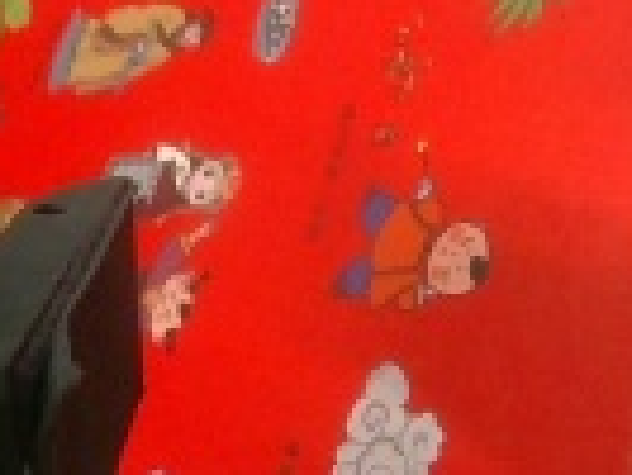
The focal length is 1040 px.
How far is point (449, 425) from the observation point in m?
0.11

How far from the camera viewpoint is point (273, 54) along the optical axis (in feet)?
0.56

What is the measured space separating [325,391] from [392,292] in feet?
0.05

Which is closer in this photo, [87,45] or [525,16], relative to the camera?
[525,16]

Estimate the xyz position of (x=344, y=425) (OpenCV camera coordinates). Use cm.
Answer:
(0.3, 2.2, 12.5)

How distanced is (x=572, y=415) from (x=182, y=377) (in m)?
0.07

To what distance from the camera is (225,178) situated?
168 millimetres

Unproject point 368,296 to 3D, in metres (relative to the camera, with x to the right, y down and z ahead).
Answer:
(0.007, 0.007, 0.132)

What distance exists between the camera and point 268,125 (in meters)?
0.17

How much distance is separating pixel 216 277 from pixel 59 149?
2.15 inches

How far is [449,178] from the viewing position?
131 mm

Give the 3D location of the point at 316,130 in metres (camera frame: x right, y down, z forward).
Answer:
(0.000, -0.017, 0.160)

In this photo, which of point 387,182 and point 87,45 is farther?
point 87,45

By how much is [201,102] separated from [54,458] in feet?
0.37

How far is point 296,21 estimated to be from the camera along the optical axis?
0.561ft

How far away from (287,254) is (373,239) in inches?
0.72

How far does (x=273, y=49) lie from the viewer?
172 mm

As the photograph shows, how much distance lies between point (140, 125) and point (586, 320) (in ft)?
0.35

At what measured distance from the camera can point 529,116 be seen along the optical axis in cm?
12.4

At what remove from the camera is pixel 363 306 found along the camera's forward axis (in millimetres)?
133
